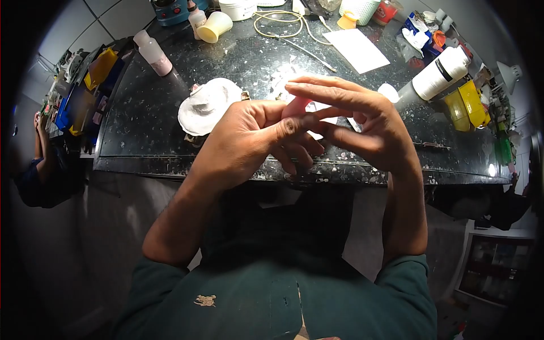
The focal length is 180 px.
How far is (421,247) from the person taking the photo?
20.8 centimetres

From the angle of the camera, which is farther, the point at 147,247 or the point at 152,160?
the point at 152,160

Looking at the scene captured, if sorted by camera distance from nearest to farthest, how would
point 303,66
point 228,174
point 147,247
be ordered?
point 228,174 < point 147,247 < point 303,66

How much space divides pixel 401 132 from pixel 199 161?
0.20 m

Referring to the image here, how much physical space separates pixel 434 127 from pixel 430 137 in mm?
40

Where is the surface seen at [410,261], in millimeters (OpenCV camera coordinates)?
(230, 153, 202)

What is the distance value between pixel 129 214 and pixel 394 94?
1.55 meters

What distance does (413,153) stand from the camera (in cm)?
15.1

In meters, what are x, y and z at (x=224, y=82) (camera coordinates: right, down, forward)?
(-0.084, -0.143, 0.244)

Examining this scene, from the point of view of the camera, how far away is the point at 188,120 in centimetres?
23.2

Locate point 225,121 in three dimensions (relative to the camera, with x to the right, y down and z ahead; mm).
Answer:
(-49, -48, 155)

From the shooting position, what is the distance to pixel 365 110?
0.14 meters

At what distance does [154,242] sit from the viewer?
0.21 meters

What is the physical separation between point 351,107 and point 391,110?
0.04m

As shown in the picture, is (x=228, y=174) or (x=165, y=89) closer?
(x=228, y=174)

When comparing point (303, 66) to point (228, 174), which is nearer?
point (228, 174)

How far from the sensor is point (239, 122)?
0.15 m

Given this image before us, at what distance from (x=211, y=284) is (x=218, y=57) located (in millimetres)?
393

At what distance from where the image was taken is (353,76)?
0.942 ft

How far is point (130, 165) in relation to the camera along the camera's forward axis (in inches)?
10.02

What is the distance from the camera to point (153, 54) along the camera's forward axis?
208mm

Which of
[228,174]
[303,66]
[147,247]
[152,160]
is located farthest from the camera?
[303,66]

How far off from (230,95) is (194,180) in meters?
0.15
